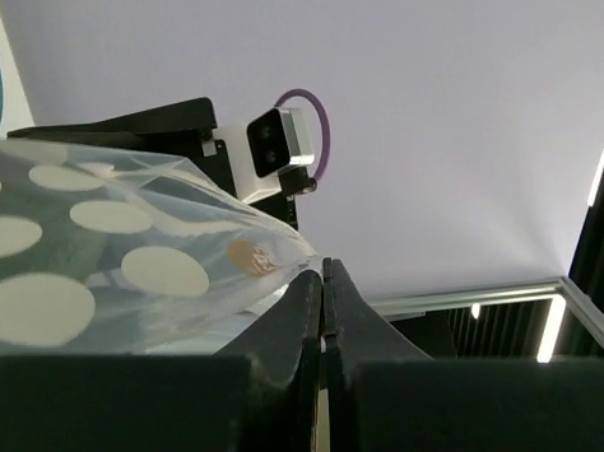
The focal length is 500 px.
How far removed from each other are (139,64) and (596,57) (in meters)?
0.736

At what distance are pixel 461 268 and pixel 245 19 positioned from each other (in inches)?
24.63

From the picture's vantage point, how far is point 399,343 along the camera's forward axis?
0.084 m

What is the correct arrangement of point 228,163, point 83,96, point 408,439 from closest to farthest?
point 408,439 → point 228,163 → point 83,96

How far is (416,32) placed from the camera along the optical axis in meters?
0.745

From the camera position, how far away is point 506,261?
99.4 cm

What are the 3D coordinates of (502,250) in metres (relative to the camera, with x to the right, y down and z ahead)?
(0.403, 0.048, 0.978)

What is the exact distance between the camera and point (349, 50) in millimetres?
754

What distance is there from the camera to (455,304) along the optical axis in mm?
1022

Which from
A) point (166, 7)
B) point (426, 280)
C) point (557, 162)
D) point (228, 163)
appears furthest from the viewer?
point (426, 280)

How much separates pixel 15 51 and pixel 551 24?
2.651ft

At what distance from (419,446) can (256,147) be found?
0.339 m

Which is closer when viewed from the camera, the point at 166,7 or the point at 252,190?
the point at 252,190

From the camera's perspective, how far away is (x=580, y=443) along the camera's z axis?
1.16 inches

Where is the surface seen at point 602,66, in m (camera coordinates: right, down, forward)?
(0.506, -0.268, 0.790)

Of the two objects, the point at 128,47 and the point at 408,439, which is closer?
the point at 408,439

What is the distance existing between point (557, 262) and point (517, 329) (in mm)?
2865

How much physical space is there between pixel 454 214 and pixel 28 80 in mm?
740

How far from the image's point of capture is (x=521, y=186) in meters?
0.903

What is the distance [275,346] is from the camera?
8.0 centimetres

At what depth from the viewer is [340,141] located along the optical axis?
32.78 inches

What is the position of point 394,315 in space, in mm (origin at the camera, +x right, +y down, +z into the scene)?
(197, 189, 1058)

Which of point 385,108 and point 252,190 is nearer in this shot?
point 252,190
